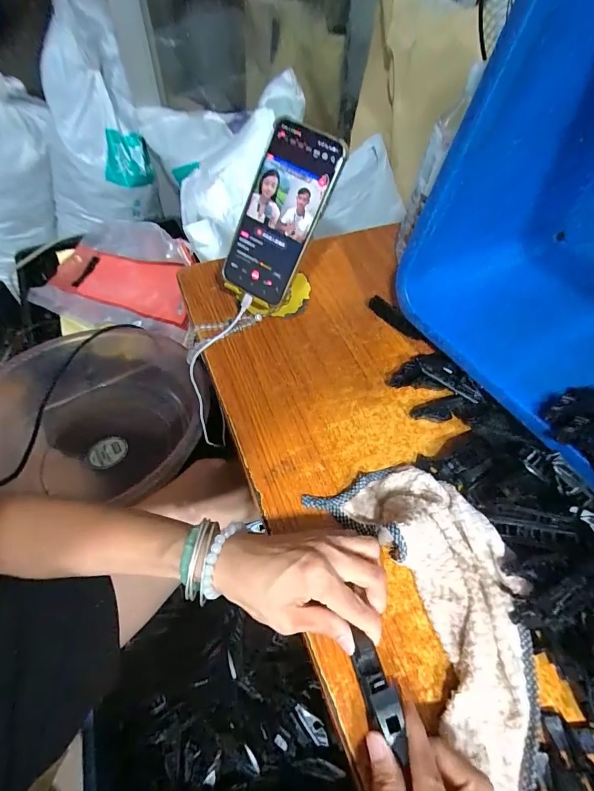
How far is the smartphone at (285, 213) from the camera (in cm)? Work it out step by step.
Opposite edges: (315, 129), (248, 295)
Actual size across the view ~ 18.7 cm
Size in the image = sqrt((315 - 248)**2 + (295 - 129)**2) = 179 px
Focal length ~ 370 px
Distance from the camera = focal length * actual size / size in the image = 370 * 18.7 / 179 = 38.7 cm
